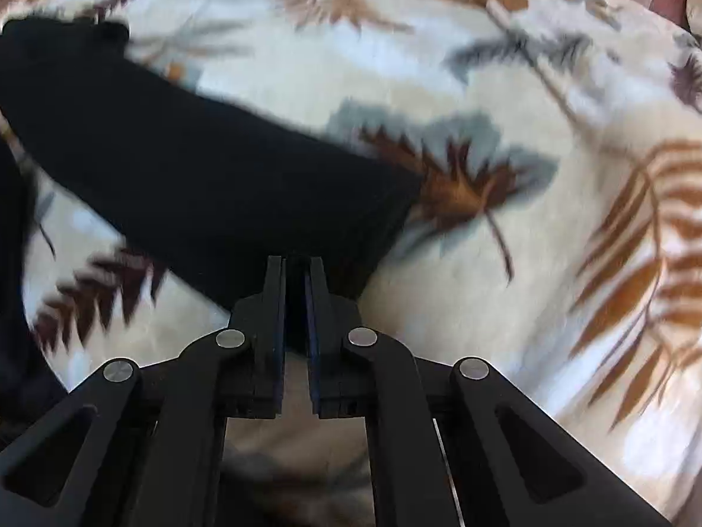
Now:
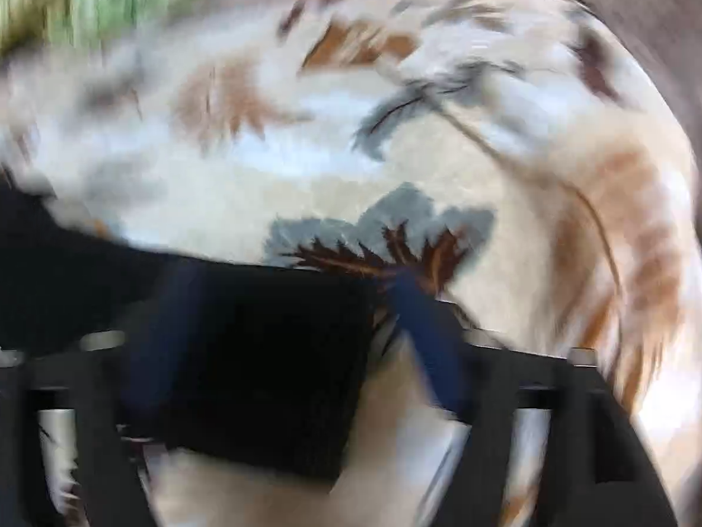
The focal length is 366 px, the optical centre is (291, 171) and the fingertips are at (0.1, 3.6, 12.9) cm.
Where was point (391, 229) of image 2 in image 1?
[455, 141]
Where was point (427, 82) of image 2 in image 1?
[528, 37]
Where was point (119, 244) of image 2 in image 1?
[184, 88]
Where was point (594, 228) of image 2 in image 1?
[648, 208]
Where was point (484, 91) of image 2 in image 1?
[577, 61]
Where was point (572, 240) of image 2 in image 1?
[623, 212]
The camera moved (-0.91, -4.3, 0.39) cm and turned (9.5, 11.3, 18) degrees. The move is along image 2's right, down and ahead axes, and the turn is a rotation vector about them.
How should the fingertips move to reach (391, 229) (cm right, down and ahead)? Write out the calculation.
Same point in image 1: (455, 141)
Lens distortion: too large to triangulate
Depth ~ 22.5 cm
Right of the camera ~ 6.3 cm
Down from the camera ~ 3.7 cm
From the fingertips = (right, down, depth) - fingertips = (6.3, 3.7, 22.5) - (0.1, 3.6, 12.9) = (6.2, 0.1, 9.6) cm
Between the fingers? no
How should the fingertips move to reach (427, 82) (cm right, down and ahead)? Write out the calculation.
Same point in image 1: (528, 37)
Lens distortion: too large to triangulate
Depth ~ 31.5 cm
Right of the camera ~ 12.5 cm
Down from the camera ~ -8.2 cm
From the fingertips = (right, down, depth) - fingertips = (12.5, -8.2, 31.5) - (0.1, 3.6, 12.9) = (12.4, -11.8, 18.6) cm
Between the fingers? no
